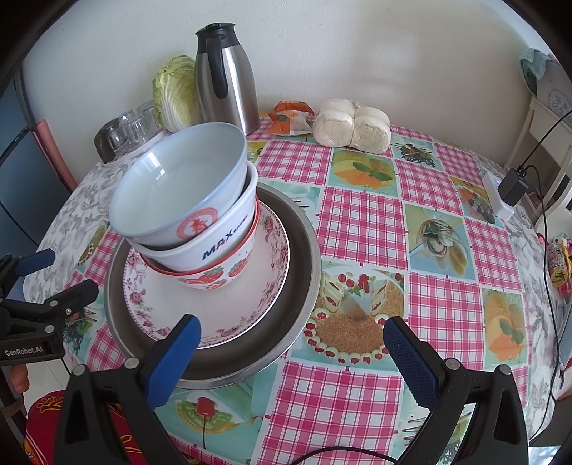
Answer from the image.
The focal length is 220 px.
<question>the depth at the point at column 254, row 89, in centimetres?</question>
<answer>38.2 centimetres</answer>
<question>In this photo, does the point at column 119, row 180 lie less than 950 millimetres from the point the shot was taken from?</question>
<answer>Yes</answer>
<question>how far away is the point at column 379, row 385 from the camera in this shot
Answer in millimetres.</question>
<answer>178 millimetres</answer>
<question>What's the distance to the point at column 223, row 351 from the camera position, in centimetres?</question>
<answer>15.8 centimetres</answer>
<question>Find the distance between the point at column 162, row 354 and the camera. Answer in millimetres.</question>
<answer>67 millimetres</answer>
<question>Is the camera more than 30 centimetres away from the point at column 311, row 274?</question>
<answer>No</answer>
